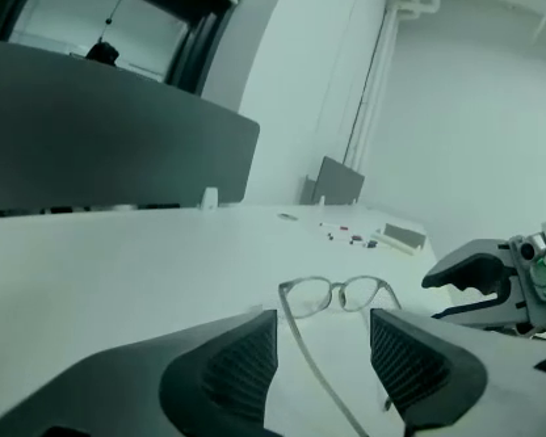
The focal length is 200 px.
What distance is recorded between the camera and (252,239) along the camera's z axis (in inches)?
16.50

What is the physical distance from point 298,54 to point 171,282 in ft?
2.876

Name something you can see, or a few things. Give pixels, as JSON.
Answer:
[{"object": "glasses", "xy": [327, 291]}]

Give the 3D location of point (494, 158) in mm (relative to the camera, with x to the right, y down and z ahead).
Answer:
(1662, -486, 889)

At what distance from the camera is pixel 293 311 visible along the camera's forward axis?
22.4 cm

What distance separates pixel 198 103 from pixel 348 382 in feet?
1.741

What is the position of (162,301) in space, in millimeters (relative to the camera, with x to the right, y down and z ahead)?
(-122, 86, 202)

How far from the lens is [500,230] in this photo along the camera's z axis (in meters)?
0.891

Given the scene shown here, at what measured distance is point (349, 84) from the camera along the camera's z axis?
1.128 meters

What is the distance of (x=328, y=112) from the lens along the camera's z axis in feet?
3.414

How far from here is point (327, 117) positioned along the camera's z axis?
1048 mm

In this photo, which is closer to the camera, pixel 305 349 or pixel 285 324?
pixel 305 349

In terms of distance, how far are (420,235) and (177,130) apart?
2.518 feet

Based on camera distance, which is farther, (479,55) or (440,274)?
(479,55)

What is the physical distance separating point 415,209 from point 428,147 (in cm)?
53.5

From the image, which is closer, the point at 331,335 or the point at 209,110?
the point at 331,335

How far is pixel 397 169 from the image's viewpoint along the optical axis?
1401 millimetres

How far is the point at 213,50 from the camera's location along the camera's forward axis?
2.139 ft
